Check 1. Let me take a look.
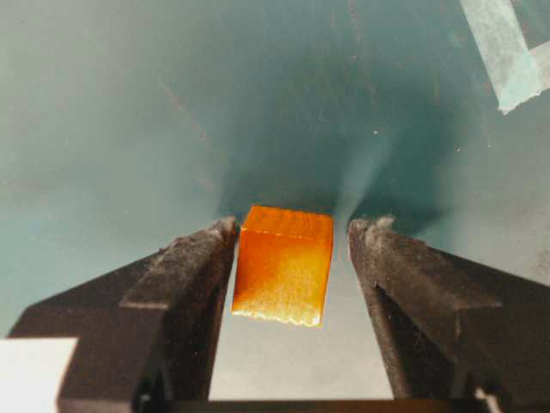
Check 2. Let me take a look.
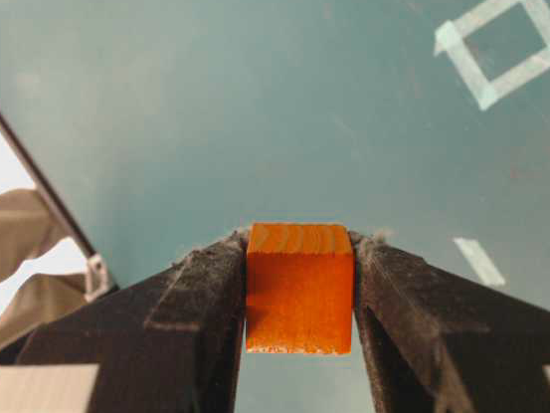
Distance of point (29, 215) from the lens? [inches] 19.8 inches
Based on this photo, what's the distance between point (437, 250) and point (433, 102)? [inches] 4.1 inches
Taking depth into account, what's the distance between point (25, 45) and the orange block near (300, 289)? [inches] 16.1 inches
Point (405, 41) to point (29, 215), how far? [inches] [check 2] 12.3 inches
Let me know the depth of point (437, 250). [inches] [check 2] 18.1 inches
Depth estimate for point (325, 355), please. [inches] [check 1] 7.2 inches
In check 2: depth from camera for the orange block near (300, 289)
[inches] 5.3 inches
